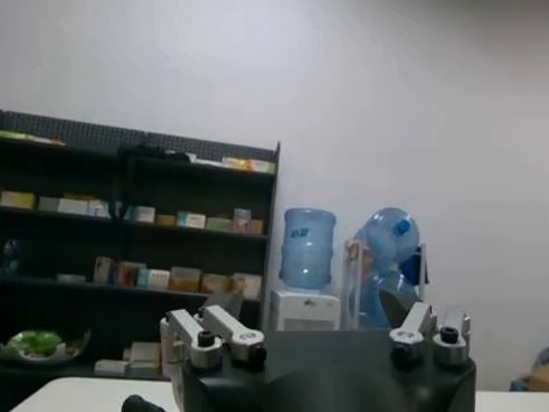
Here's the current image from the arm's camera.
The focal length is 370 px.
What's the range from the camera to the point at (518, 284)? ~220.7 centimetres
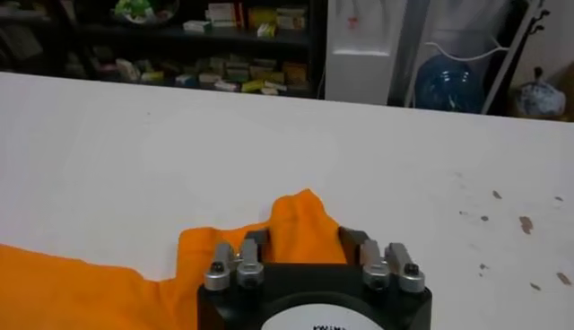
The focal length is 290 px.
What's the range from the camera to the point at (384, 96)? ~136.4 centimetres
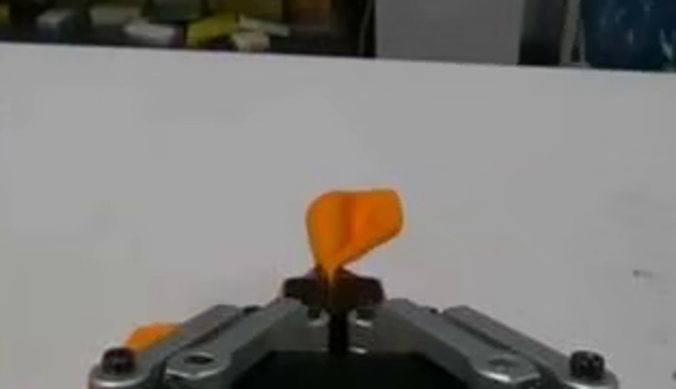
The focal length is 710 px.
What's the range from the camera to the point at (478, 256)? ~30.4 centimetres
